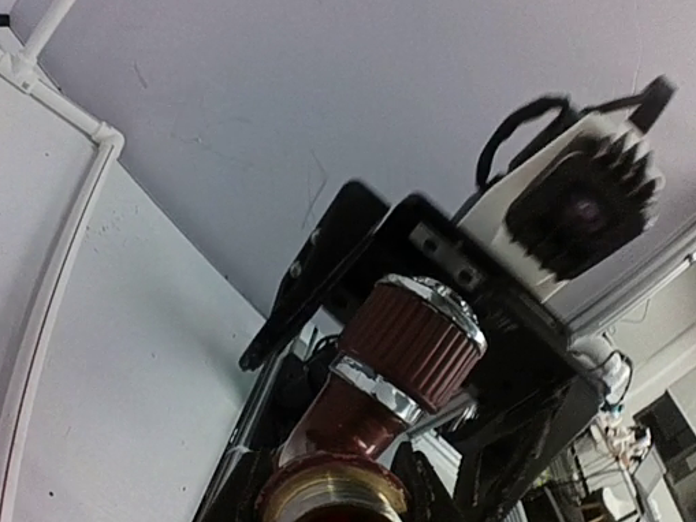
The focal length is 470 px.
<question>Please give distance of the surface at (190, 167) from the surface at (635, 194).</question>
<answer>Straight line: 65.2 cm.</answer>
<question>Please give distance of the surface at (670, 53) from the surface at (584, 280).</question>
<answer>Straight line: 37.6 cm.</answer>
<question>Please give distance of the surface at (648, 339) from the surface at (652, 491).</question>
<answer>Straight line: 266.4 cm.</answer>
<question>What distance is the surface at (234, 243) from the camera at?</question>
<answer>I'd say 71.7 cm.</answer>
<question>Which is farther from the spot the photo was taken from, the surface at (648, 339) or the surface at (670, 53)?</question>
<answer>It would be the surface at (648, 339).</answer>
